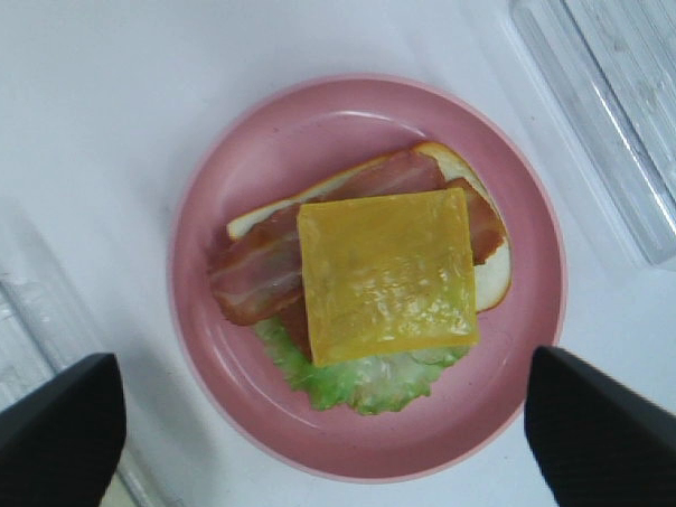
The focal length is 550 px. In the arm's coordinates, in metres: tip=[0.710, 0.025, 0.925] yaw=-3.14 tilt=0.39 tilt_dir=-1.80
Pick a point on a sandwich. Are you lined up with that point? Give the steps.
Sandwich: at (363, 277)
Going straight down, the gripper lands at: (288, 312)
Offset right in the picture ≈ 0.038 m
Offset up in the picture ≈ 0.018 m
Picture right, in the arm's axes = (cos(yaw), sin(yaw)) = (cos(-3.14), sin(-3.14)) = (-1.000, -0.002)
Picture up, in the arm's axes = (-sin(yaw), cos(yaw)) = (0.002, -1.000)
Move = offset right × picture right + offset up × picture up = 0.038 × (-1.000, -0.002) + 0.018 × (0.002, -1.000) = (-0.038, -0.018) m
Goal = tip + move = (0.710, 0.025) + (-0.038, -0.018) = (0.672, 0.007) m
Length of the move = √((-0.038)² + (-0.018)²) = 0.042 m
Lined up (within 0.02 m)? 0.042 ≥ 0.02, so no
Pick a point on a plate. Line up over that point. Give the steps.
Plate: at (316, 129)
Going straight down, the gripper lands at: (288, 312)
Offset right in the picture ≈ 0.015 m
Offset up in the picture ≈ 0.099 m
Picture right, in the arm's axes = (cos(yaw), sin(yaw)) = (cos(-3.14), sin(-3.14)) = (-1.000, -0.002)
Picture up, in the arm's axes = (-sin(yaw), cos(yaw)) = (0.002, -1.000)
Move = offset right × picture right + offset up × picture up = 0.015 × (-1.000, -0.002) + 0.099 × (0.002, -1.000) = (-0.015, -0.099) m
Goal = tip + move = (0.710, 0.025) + (-0.015, -0.099) = (0.695, -0.074) m
Length of the move = √((-0.015)² + (-0.099)²) = 0.100 m
Lined up to begin with (within 0.02 m)? 0.100 ≥ 0.02, so no
